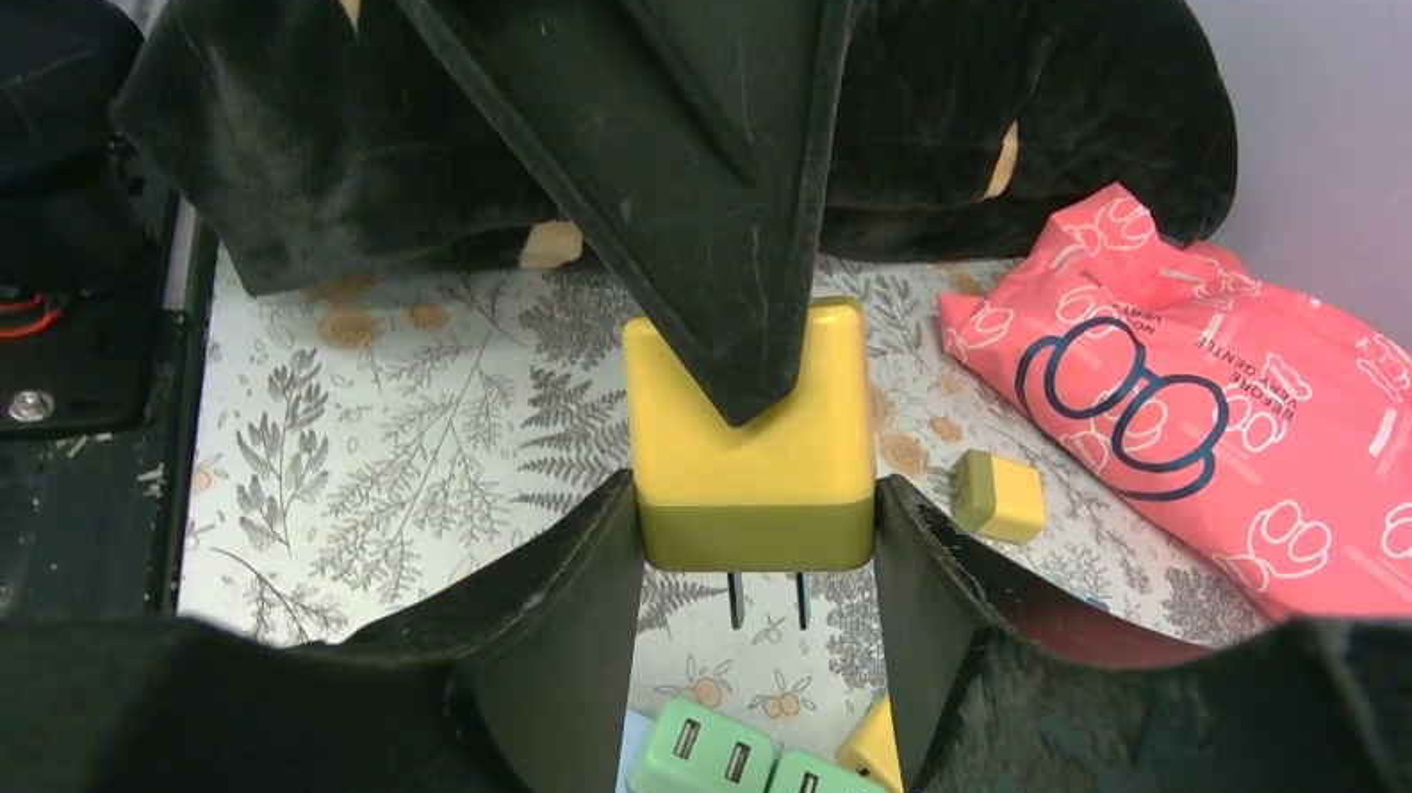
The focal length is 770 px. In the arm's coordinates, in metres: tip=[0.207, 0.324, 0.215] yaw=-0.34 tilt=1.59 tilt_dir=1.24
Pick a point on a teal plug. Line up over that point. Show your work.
Teal plug: at (810, 776)
Spot straight below the gripper: (759, 492)
Error right in the picture ≈ 0.053 m
Error up in the picture ≈ -0.013 m
Picture right, in the arm's axes = (cos(yaw), sin(yaw)) = (cos(-0.34), sin(-0.34)) = (0.943, -0.333)
Picture up, in the arm's axes = (-sin(yaw), cos(yaw)) = (0.333, 0.943)
Move = error right × picture right + error up × picture up = 0.053 × (0.943, -0.333) + (-0.013) × (0.333, 0.943) = (0.046, -0.030) m
New position = tip + move = (0.207, 0.324) + (0.046, -0.030) = (0.253, 0.294) m
Distance to move = √(0.046² + (-0.030)²) = 0.055 m
Lined up before moving (within 0.02 m)? 0.055 ≥ 0.02, so no
